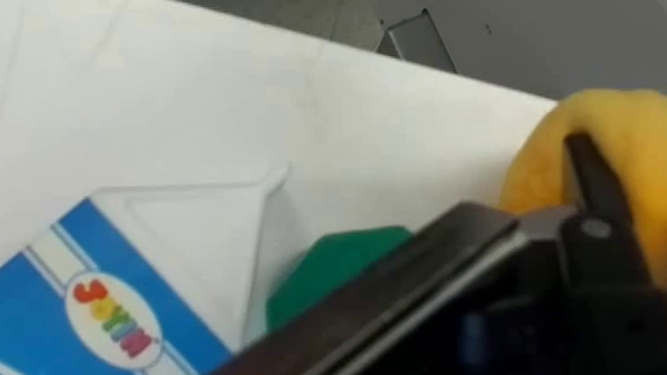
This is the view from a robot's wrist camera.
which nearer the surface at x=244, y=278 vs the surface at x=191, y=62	the surface at x=244, y=278
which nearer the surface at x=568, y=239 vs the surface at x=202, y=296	the surface at x=568, y=239
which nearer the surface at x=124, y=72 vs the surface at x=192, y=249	the surface at x=192, y=249
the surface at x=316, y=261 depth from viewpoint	17 centimeters
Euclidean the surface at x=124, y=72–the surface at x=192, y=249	6 centimeters
